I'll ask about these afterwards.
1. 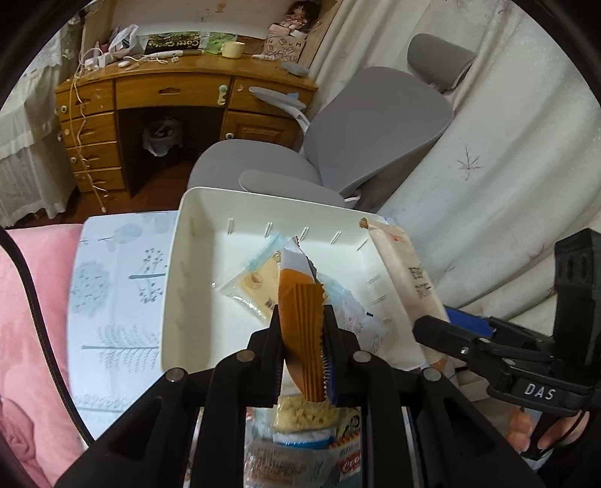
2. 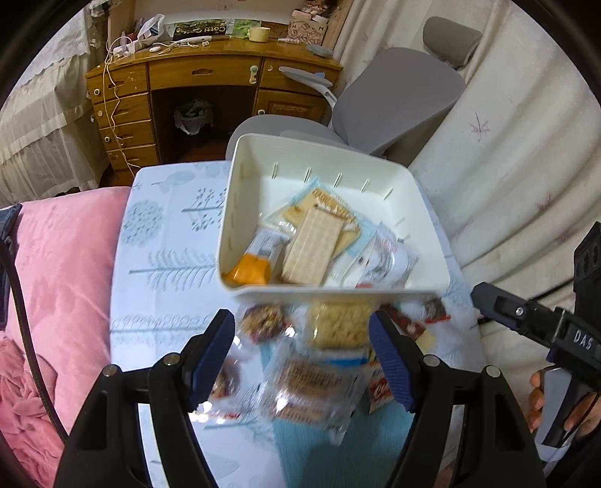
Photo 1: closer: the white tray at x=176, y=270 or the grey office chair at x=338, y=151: the white tray
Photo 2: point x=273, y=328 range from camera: 11 in
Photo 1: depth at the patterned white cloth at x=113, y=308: 9 in
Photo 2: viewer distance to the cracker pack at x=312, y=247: 13 in
